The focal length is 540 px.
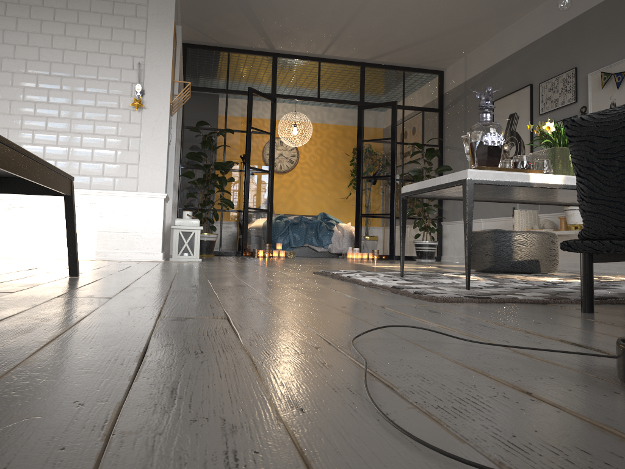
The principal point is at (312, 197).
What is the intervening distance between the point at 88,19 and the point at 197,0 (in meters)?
1.88

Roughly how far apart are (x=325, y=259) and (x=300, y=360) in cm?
660

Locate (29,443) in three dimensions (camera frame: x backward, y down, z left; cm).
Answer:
(-45, 21, 24)

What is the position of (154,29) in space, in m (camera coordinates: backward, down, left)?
(-4.83, -1.50, 1.41)

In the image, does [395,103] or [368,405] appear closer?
[368,405]

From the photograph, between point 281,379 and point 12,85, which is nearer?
point 281,379

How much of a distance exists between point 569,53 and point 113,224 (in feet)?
16.0

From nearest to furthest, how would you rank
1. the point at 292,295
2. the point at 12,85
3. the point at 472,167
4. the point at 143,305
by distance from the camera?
1. the point at 143,305
2. the point at 292,295
3. the point at 472,167
4. the point at 12,85

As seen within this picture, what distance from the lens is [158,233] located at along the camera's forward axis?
4.72 metres

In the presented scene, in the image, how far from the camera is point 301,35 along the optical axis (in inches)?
287

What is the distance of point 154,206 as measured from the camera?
4.73m

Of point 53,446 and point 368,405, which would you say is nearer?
point 53,446

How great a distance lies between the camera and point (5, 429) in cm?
49

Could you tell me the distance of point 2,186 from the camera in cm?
239

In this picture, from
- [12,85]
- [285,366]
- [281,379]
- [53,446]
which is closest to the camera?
[53,446]

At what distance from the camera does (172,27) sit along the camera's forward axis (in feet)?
16.0

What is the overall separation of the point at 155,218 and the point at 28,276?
2.31 m

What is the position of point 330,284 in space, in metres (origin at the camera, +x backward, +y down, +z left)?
(-2.44, 0.39, -0.08)

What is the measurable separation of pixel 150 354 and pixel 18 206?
4.27m

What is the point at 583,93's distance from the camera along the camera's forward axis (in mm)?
5454

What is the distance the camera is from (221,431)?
1.60 feet

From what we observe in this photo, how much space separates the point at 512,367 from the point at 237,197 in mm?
7013

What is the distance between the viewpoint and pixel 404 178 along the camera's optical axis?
8273 mm
